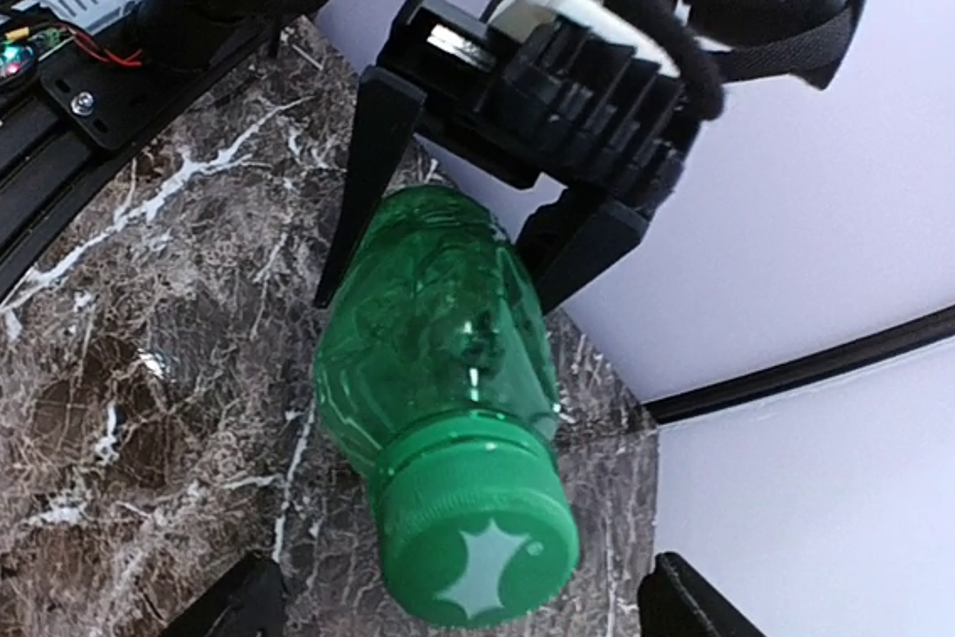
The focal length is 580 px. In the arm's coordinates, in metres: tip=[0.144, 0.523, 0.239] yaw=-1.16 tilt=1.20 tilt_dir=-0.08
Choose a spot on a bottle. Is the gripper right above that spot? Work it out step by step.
Bottle: at (435, 374)
Spot straight below the gripper: (464, 586)
Gap right in the picture ≈ -0.004 m
Gap up in the picture ≈ 0.041 m
Picture right, in the arm's axes = (cos(yaw), sin(yaw)) = (cos(-1.16), sin(-1.16)) = (0.399, -0.917)
Picture up, in the arm's axes = (-sin(yaw), cos(yaw)) = (0.917, 0.399)
Move = gap right × picture right + gap up × picture up = -0.004 × (0.399, -0.917) + 0.041 × (0.917, 0.399) = (0.036, 0.020) m
Goal = tip + move = (0.144, 0.523) + (0.036, 0.020) = (0.180, 0.543) m
Length of the move = √(0.036² + 0.020²) = 0.041 m
Lined up (within 0.02 m)? 0.041 ≥ 0.02, so no
